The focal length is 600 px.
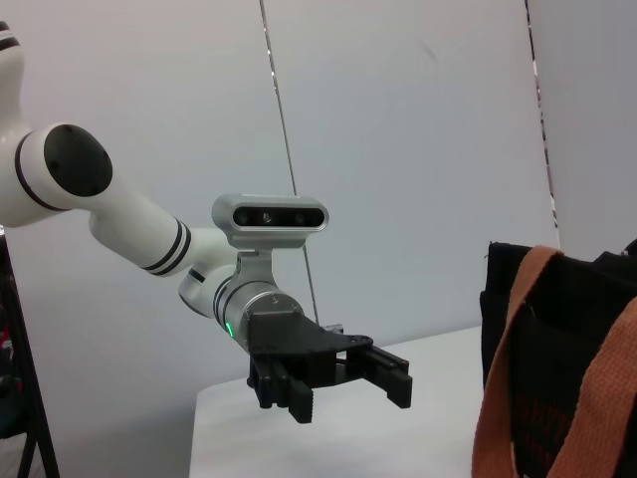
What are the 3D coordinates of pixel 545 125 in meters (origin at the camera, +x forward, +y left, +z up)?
(0.966, -0.351, 0.182)

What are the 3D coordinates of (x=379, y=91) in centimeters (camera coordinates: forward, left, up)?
(89.4, -8.1, 22.1)

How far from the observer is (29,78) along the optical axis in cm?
79.2

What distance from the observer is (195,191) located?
849 mm

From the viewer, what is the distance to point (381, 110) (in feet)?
2.947

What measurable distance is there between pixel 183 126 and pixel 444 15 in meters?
0.417

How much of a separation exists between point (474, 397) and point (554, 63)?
1.716ft

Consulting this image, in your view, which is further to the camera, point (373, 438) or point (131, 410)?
point (131, 410)

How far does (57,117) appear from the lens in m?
0.803

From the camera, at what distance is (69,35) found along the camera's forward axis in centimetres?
79.4

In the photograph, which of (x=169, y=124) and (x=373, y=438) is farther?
(x=169, y=124)

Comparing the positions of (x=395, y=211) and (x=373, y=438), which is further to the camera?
(x=395, y=211)

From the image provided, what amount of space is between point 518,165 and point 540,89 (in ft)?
0.406

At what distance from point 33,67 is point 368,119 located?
45.8 centimetres

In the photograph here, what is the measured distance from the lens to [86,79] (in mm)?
804

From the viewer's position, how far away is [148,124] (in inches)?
32.57

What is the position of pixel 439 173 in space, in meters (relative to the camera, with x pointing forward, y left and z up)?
(0.932, -0.176, 0.103)

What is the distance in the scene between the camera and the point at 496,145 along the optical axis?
0.949 metres

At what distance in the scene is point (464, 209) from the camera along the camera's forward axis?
3.115ft

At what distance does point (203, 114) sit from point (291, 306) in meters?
0.435

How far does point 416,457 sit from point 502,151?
52.5 centimetres
